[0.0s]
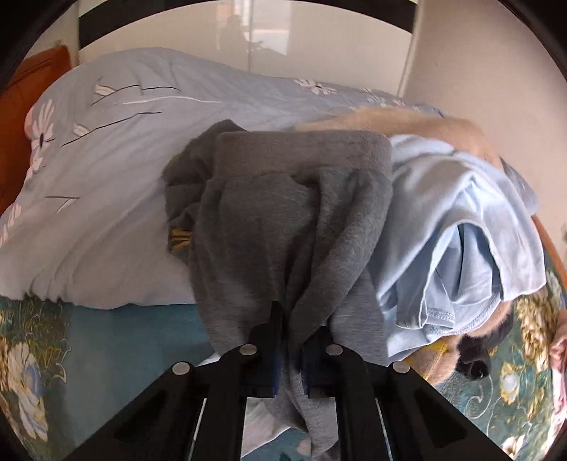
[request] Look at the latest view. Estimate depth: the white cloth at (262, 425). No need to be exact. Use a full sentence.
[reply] The distance from the camera to the white cloth at (262, 425) is 16 cm.
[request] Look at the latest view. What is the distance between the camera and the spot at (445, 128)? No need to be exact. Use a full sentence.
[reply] The spot at (445, 128) has a depth from the camera of 16 cm.
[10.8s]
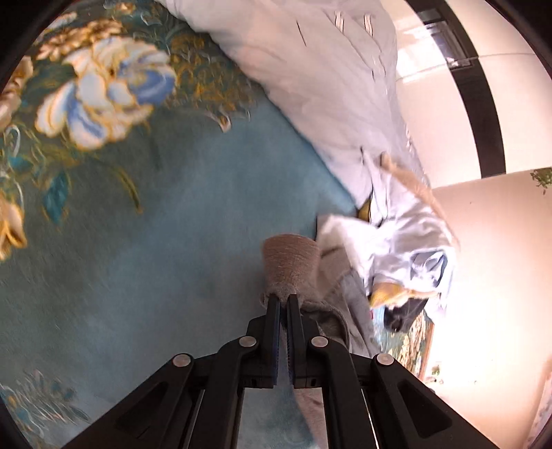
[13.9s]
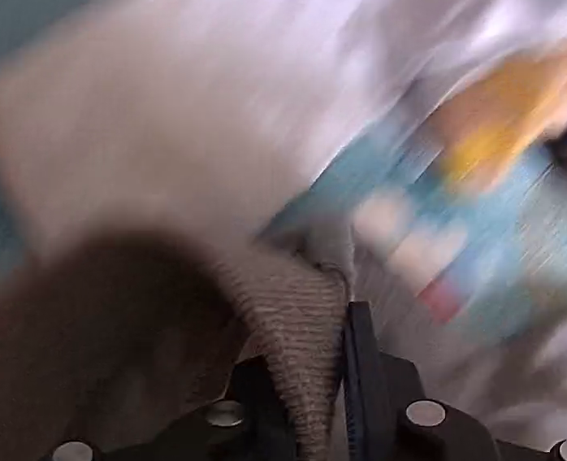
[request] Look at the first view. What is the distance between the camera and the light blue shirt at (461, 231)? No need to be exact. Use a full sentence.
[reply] The light blue shirt at (461, 231) is at a depth of 11 cm.
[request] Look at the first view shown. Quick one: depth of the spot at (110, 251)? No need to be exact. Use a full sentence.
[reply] In camera coordinates, the spot at (110, 251) has a depth of 21 cm.
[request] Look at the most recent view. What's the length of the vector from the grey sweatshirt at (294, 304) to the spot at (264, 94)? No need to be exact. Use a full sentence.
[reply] A string stretched from the grey sweatshirt at (294, 304) to the spot at (264, 94) would measure 15 cm.
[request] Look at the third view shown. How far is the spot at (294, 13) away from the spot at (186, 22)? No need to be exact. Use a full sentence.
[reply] The Euclidean distance from the spot at (294, 13) to the spot at (186, 22) measures 6 cm.
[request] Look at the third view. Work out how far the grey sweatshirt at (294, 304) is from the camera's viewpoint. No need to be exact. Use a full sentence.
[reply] From where the picture was taken, the grey sweatshirt at (294, 304) is about 11 cm away.
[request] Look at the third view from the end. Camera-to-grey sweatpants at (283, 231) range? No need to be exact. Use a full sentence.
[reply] Along the camera's viewing axis, the grey sweatpants at (283, 231) are 12 cm out.
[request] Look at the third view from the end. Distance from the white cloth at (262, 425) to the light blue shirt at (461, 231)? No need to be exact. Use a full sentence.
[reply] The straight-line distance between the light blue shirt at (461, 231) and the white cloth at (262, 425) is 23 cm.
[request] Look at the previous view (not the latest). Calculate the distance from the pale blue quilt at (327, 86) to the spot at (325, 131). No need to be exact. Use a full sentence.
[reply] In the real scene, the pale blue quilt at (327, 86) and the spot at (325, 131) are separated by 9 cm, point to point.
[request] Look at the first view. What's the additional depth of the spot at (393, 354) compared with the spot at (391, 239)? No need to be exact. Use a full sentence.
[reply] From the viewpoint, the spot at (393, 354) is farther than the spot at (391, 239) by approximately 2 cm.
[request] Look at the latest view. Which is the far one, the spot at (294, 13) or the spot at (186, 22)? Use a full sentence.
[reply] Checking the spot at (294, 13) against the spot at (186, 22), the farther from the camera turns out to be the spot at (294, 13).
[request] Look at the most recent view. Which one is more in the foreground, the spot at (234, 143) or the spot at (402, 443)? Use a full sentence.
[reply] Of the two, the spot at (234, 143) and the spot at (402, 443), the one nearest the camera is the spot at (402, 443).
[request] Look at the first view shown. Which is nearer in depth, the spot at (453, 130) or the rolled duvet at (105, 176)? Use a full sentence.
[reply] For the spot at (453, 130) versus the rolled duvet at (105, 176), closer to the camera is the spot at (453, 130).
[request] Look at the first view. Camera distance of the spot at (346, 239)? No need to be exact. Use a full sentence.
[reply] The spot at (346, 239) sits 10 cm from the camera.
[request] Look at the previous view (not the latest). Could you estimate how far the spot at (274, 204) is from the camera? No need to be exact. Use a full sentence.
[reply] The picture puts the spot at (274, 204) at a depth of 30 cm.
